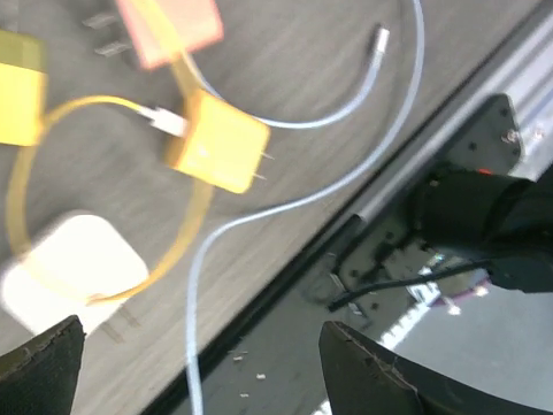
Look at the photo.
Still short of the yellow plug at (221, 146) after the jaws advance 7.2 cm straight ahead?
Yes.
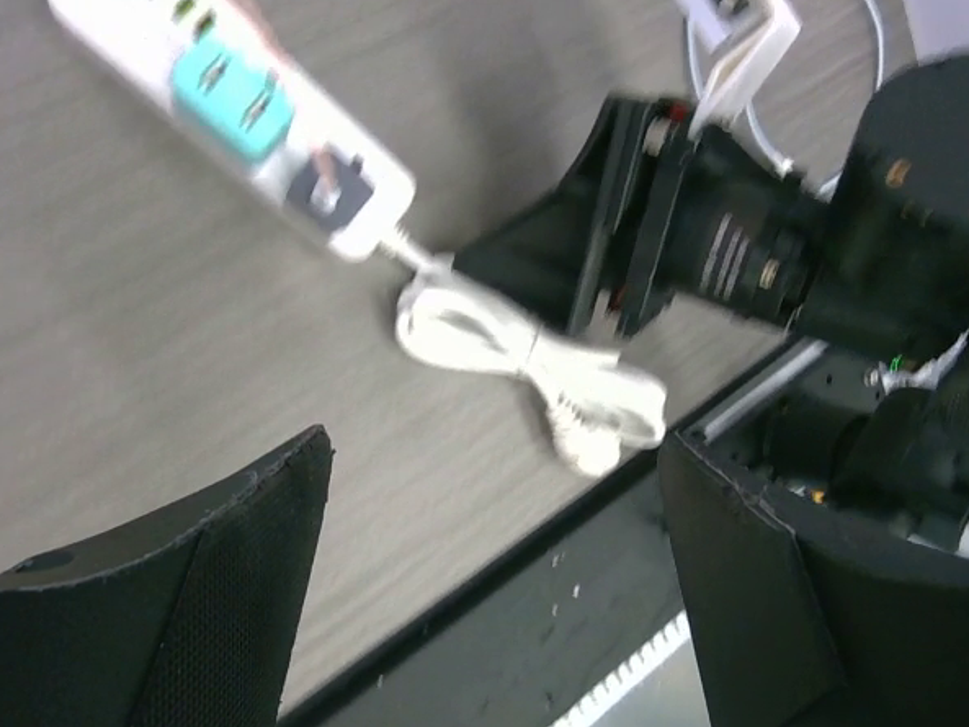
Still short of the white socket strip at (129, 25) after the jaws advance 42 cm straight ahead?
No.
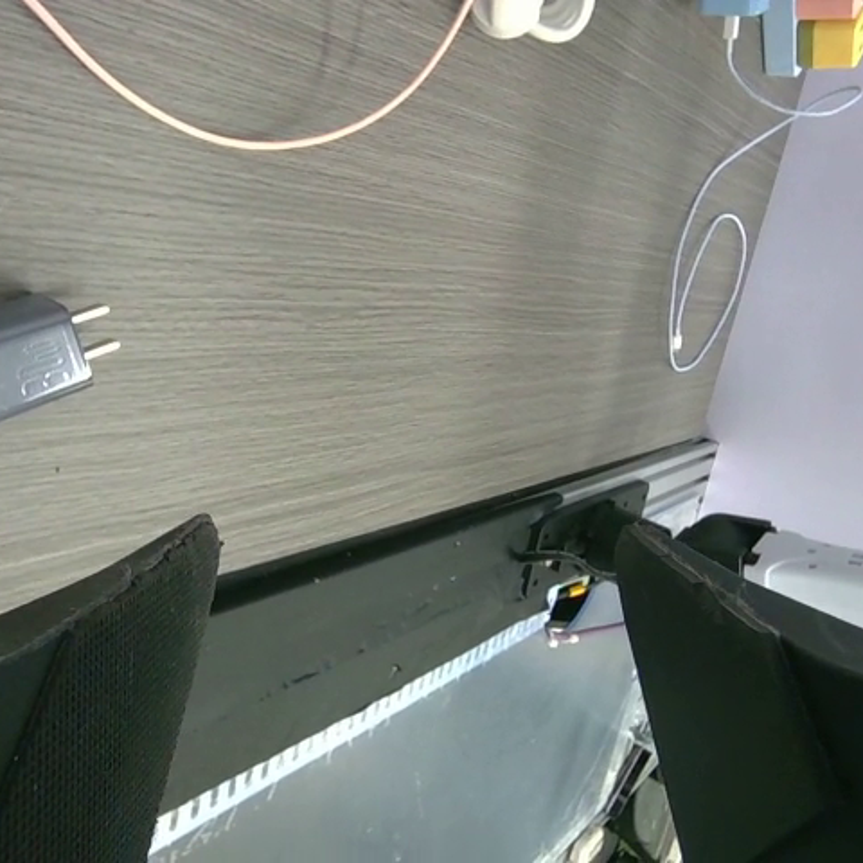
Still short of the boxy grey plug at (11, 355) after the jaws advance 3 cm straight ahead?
Yes.
